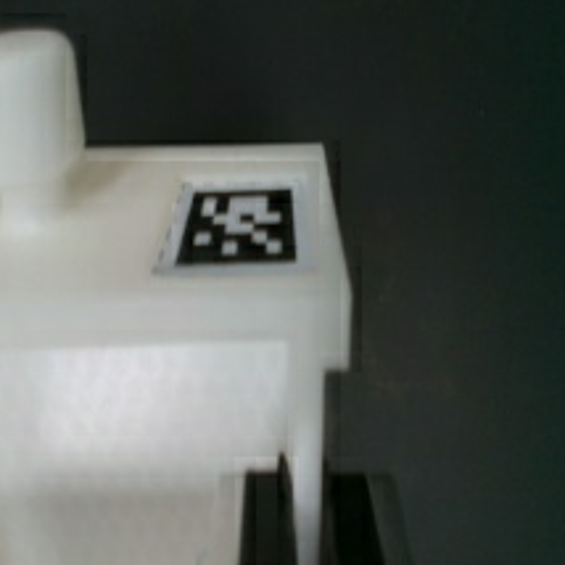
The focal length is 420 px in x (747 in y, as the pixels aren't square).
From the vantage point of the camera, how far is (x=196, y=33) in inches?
6.31

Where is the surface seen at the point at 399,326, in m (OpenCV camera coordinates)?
(0.054, 0.011, 0.192)

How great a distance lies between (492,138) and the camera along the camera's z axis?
0.174 meters

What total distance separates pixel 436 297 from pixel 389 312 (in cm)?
2.2

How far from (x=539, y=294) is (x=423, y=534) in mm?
88

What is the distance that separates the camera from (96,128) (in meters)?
0.167

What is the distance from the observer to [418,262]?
185 mm

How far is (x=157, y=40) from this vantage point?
160 millimetres

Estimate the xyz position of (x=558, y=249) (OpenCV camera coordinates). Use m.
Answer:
(0.123, -0.008, 0.186)

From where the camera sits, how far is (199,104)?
6.55 inches

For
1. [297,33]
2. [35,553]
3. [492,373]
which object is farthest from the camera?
[492,373]

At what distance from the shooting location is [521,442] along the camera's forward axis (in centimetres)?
20.9

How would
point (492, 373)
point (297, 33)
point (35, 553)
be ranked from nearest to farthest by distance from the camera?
point (35, 553) < point (297, 33) < point (492, 373)

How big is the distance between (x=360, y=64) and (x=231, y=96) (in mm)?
52

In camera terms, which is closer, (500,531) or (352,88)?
(352,88)

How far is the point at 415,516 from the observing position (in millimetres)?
217

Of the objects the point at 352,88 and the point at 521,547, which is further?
the point at 521,547

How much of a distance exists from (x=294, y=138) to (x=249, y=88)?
21 mm

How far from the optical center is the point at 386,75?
167mm

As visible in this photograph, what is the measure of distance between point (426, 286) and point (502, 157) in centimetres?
4.3

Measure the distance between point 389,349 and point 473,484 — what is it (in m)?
0.065

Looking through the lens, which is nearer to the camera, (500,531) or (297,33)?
(297,33)

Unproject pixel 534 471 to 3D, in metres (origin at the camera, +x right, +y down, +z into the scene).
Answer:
(0.128, 0.054, 0.213)
